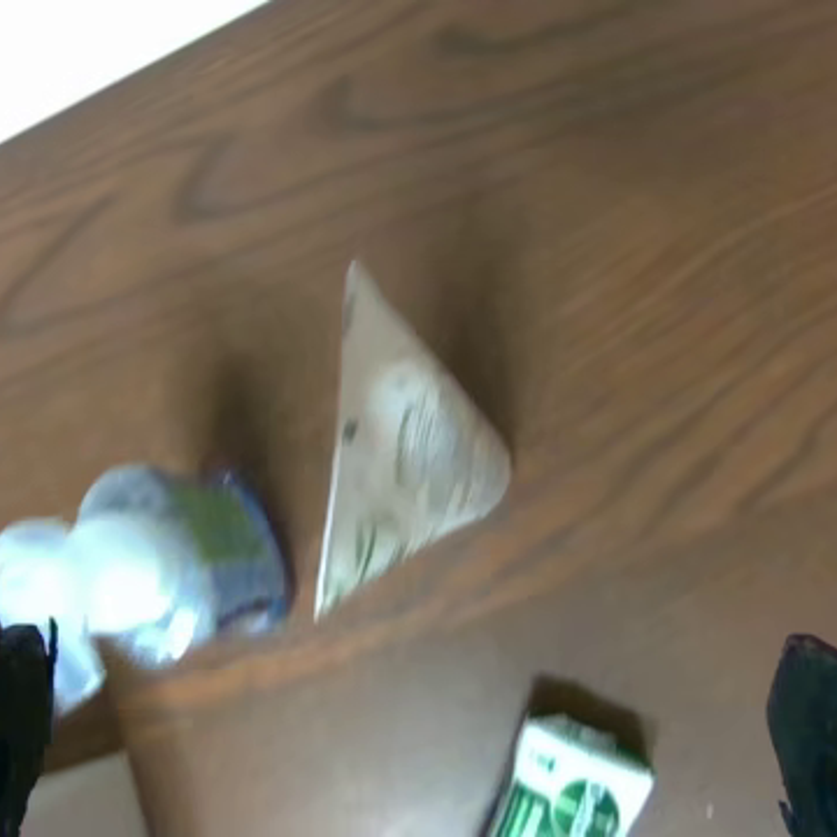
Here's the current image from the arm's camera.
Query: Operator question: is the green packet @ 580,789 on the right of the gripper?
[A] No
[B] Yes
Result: [B] Yes
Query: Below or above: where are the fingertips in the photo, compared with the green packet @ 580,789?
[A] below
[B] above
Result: [B] above
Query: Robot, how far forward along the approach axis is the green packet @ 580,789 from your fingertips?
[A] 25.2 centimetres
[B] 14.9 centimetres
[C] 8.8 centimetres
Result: [B] 14.9 centimetres
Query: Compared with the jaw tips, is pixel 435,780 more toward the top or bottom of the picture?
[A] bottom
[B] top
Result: [A] bottom
